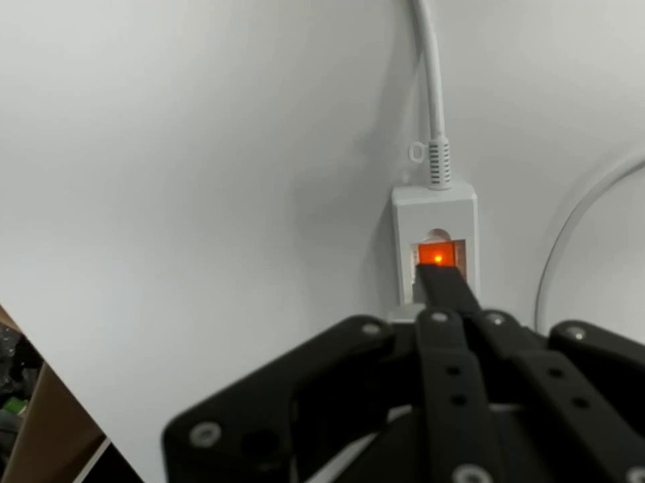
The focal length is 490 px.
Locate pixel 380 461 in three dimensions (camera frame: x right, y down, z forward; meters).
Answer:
(0.010, 0.037, 0.082)

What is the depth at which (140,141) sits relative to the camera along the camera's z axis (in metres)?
0.334

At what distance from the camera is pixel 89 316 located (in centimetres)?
38.1

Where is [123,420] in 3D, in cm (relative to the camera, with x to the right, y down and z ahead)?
(-16.0, 14.5, 40.8)

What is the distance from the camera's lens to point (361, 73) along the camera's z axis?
303 millimetres

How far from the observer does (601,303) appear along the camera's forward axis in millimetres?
328

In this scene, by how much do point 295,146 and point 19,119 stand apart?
185 mm

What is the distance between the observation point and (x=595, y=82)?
0.935ft

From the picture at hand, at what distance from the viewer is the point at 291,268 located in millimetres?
349

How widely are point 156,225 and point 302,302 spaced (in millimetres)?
115

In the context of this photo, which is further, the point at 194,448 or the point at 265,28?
the point at 265,28

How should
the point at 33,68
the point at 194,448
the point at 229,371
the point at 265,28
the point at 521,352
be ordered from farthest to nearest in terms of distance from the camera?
1. the point at 229,371
2. the point at 33,68
3. the point at 265,28
4. the point at 521,352
5. the point at 194,448

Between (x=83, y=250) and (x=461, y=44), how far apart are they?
0.957 feet

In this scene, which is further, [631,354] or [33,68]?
[33,68]

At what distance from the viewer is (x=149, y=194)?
1.131 ft

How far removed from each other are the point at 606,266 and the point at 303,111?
0.739 ft

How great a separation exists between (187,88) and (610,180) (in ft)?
0.897

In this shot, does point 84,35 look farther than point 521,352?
Yes

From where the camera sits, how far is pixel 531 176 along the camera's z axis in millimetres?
308

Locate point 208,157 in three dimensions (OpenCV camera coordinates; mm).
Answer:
(-75, -56, 331)

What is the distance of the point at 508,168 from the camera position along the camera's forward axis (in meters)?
0.308

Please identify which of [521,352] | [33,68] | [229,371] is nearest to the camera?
[521,352]

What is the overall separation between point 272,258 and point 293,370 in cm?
24.7
